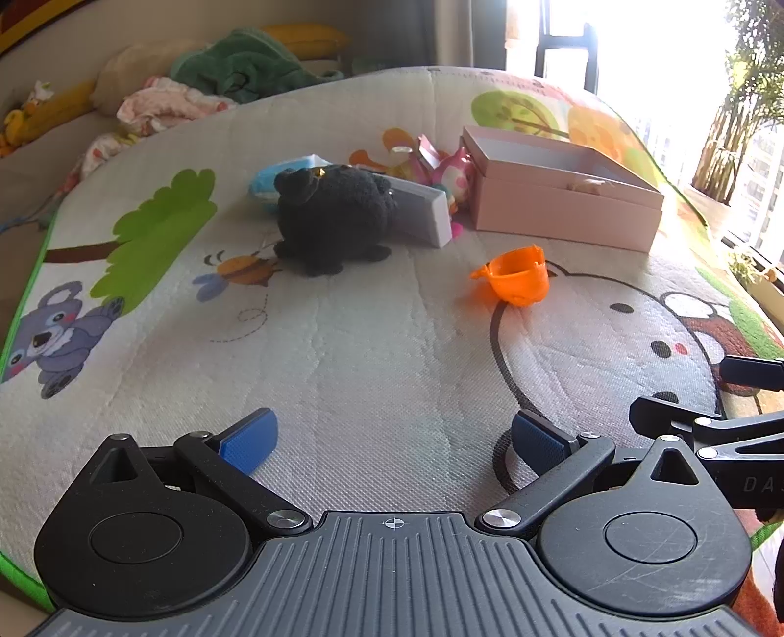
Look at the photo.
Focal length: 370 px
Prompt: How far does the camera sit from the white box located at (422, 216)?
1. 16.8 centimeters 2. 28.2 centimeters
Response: 2.

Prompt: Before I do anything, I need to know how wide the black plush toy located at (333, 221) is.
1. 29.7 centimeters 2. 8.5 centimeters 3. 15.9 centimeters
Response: 2.

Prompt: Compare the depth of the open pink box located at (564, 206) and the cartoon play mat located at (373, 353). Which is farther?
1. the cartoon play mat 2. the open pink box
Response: 2.

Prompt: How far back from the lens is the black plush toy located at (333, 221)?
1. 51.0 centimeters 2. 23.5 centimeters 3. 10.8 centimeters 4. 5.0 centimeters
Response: 2.

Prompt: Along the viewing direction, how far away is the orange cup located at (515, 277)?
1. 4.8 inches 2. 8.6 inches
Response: 2.

